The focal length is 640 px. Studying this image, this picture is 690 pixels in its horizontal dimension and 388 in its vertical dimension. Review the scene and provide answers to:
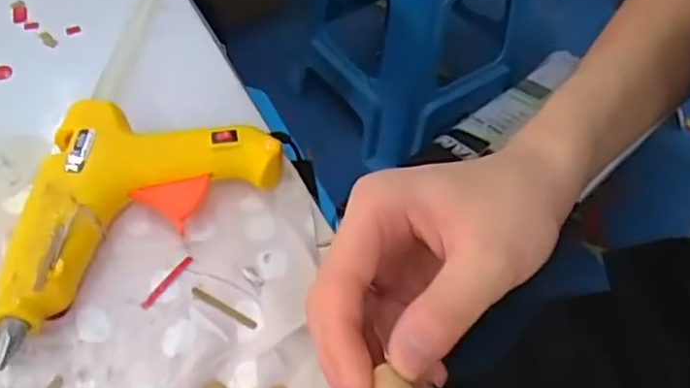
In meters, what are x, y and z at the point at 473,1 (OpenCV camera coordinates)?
(0.260, -0.394, 1.318)

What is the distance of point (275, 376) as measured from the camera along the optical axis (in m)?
0.33

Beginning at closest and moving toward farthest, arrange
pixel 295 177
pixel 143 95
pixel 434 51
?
pixel 295 177 < pixel 143 95 < pixel 434 51

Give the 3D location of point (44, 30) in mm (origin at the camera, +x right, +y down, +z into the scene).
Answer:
(-236, -128, 479)

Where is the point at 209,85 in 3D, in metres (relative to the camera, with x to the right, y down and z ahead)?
(-0.104, -0.083, 0.482)

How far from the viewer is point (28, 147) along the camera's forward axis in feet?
1.32

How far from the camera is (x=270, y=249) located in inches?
14.59

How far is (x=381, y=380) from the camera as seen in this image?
0.24 meters

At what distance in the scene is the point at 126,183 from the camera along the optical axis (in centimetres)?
36.5

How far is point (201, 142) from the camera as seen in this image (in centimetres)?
38.4

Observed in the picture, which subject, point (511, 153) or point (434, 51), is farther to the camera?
point (434, 51)

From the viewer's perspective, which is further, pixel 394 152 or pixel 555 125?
pixel 394 152

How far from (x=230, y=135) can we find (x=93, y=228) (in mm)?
96

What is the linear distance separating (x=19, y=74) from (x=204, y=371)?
0.28 m

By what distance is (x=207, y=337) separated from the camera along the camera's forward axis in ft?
1.10

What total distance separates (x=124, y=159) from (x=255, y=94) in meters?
0.47

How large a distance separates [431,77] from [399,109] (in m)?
0.10

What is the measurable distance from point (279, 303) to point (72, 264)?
112mm

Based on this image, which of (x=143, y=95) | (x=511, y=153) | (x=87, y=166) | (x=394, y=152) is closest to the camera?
(x=511, y=153)

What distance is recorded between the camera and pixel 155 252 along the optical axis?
0.37 meters

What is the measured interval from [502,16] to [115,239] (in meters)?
1.22

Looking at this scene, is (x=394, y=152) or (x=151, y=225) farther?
(x=394, y=152)

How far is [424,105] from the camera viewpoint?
1391 millimetres
